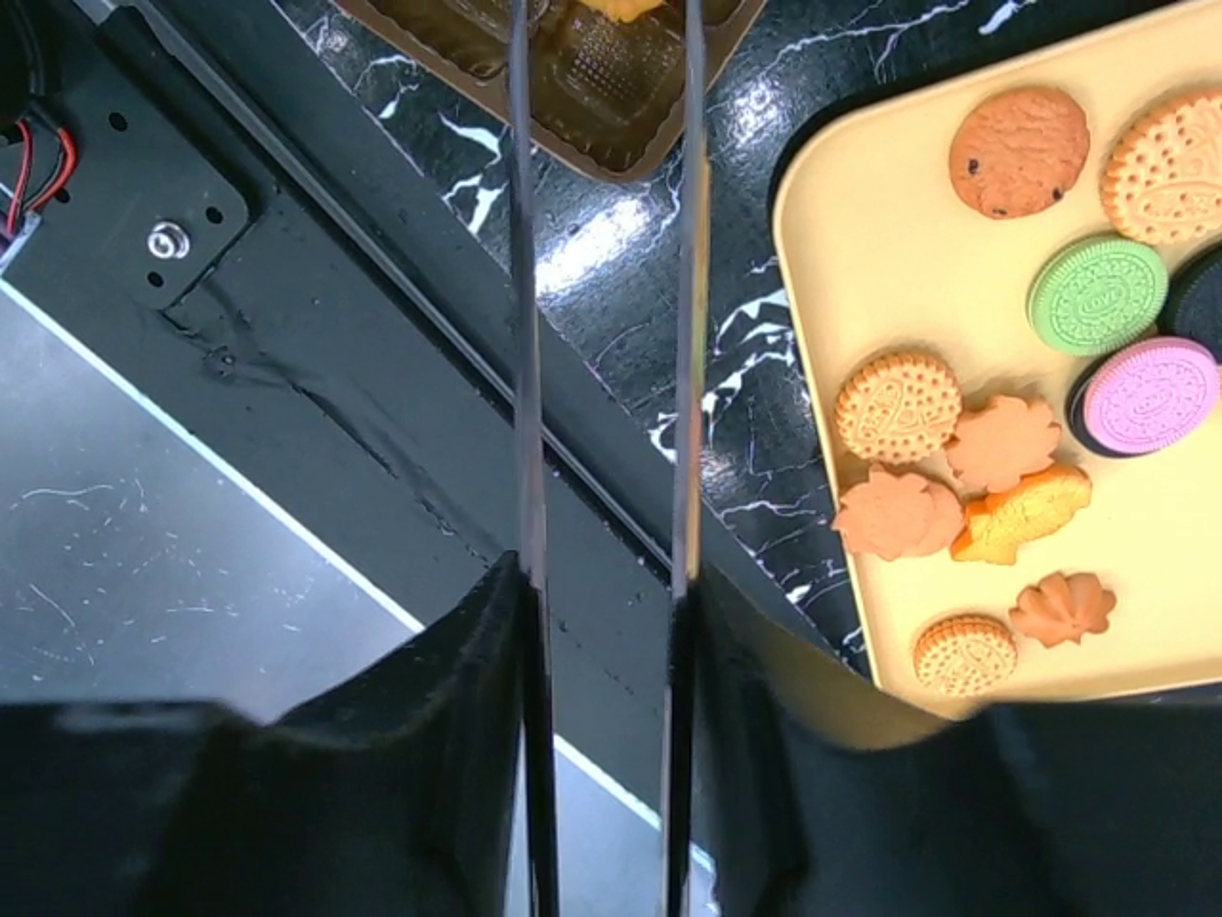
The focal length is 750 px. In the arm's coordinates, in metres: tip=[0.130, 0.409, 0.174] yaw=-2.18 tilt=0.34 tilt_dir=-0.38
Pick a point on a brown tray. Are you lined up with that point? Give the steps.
Brown tray: at (455, 37)
Where the gripper would land: (647, 299)
Offset right in the picture ≈ -0.052 m
Offset up in the picture ≈ 0.090 m
Picture right, in the arm's axes = (cos(yaw), sin(yaw)) = (cos(-2.18), sin(-2.18)) = (-0.572, -0.820)
Picture up, in the arm's axes = (-sin(yaw), cos(yaw)) = (0.820, -0.572)
Move = offset right × picture right + offset up × picture up = -0.052 × (-0.572, -0.820) + 0.090 × (0.820, -0.572) = (0.104, -0.009) m
New position = tip + move = (0.130, 0.409) + (0.104, -0.009) = (0.234, 0.400) m
Distance to move = √(0.104² + (-0.009)²) = 0.104 m
Lined up (within 0.02 m)? 0.104 ≥ 0.02, so no
